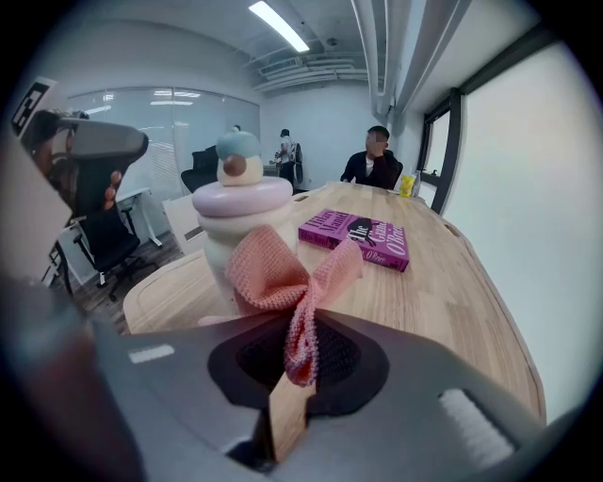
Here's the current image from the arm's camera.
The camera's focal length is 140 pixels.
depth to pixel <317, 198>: 66.8 centimeters.
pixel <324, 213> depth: 41.1 centimeters.
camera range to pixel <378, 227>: 34.1 centimeters.
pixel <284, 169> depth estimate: 280.3 centimeters.
